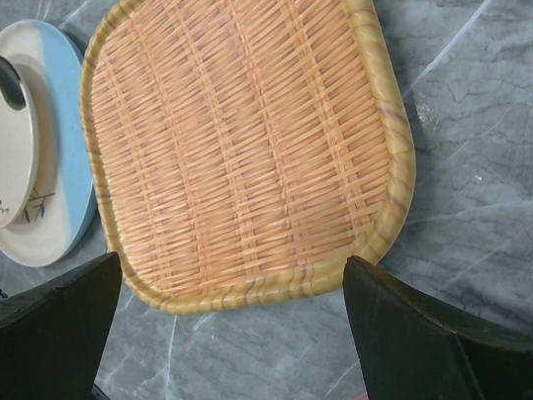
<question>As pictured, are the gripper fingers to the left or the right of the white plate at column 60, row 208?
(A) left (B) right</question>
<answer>(B)</answer>
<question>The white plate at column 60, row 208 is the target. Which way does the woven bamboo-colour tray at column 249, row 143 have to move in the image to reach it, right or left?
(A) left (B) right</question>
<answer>(A)</answer>
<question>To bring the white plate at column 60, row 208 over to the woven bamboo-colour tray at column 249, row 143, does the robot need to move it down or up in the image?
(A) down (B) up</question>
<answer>(B)</answer>
